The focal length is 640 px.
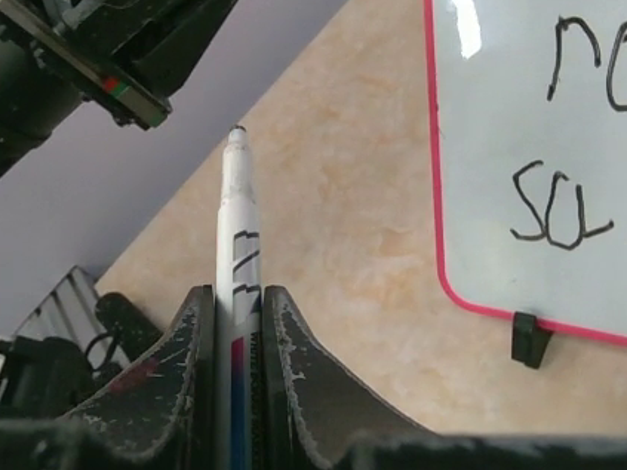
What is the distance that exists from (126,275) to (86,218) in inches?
4.45

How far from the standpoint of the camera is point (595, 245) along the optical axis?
372 millimetres

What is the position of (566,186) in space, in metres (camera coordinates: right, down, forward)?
(0.143, -0.028, 0.376)

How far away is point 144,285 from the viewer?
0.70 metres

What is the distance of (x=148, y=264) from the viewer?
71.9 centimetres

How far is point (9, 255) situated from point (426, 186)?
1.678 feet

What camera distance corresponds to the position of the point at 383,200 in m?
0.57

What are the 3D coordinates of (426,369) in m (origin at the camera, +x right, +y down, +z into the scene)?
(0.078, 0.094, 0.458)

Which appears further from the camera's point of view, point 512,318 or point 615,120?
point 512,318

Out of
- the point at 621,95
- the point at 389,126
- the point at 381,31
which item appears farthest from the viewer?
the point at 381,31

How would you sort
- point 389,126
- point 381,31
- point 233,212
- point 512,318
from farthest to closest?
point 381,31 > point 389,126 > point 512,318 > point 233,212

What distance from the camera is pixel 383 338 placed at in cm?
49.2

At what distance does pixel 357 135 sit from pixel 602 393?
34.2 cm

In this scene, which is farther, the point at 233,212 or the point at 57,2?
the point at 57,2

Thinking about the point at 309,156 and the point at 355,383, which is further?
the point at 309,156

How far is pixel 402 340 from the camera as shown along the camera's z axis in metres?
0.48

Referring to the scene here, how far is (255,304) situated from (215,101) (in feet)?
2.39

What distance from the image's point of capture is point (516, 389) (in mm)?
416

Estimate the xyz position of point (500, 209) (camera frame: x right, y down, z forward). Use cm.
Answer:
(11.5, -1.6, 40.9)

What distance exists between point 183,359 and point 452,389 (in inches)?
14.67

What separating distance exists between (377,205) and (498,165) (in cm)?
18.2

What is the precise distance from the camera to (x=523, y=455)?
3.4 centimetres

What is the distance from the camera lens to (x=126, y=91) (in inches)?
9.42
